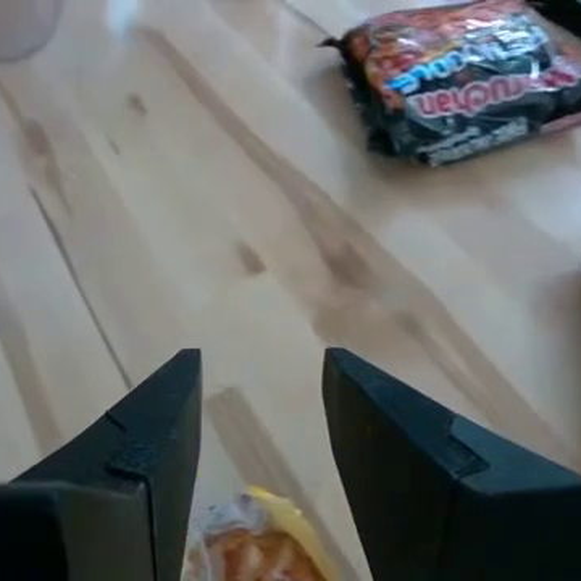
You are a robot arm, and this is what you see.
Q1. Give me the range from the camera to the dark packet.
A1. 27.8 centimeters

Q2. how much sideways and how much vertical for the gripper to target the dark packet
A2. right by 11.7 centimeters / up by 6.2 centimeters

